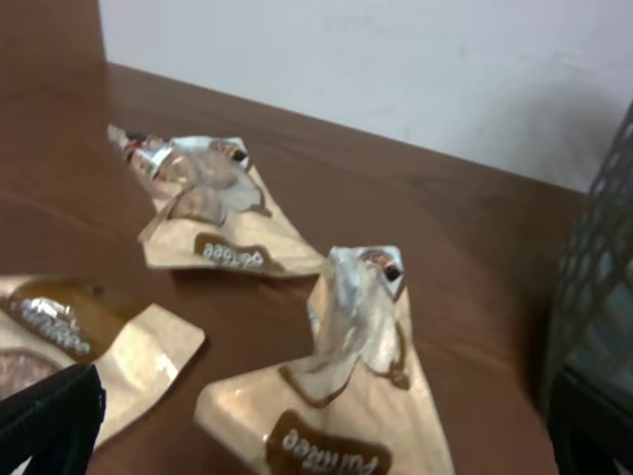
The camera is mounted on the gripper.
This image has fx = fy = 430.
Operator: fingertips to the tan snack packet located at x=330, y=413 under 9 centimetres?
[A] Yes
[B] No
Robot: B
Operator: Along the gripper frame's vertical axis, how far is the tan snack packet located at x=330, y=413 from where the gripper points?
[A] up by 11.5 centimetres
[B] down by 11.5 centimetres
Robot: B
